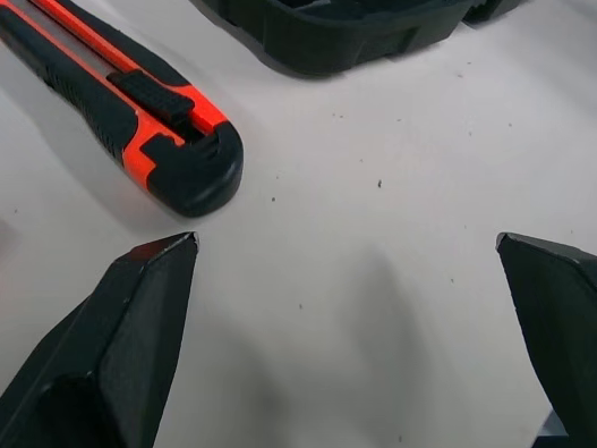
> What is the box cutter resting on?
A white speckled surface
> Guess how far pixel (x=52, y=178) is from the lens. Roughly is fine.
~5 inches
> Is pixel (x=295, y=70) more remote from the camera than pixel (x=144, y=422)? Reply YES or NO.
YES
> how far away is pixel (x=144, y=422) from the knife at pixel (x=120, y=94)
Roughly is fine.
~4 inches
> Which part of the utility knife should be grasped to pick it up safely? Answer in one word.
Handle
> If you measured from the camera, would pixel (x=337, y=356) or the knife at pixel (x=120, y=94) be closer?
pixel (x=337, y=356)
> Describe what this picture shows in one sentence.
A black and orange utility knife lies on a white surface with dark specks, near part of a black plastic object, with two dark gripper fingers in the foreground.
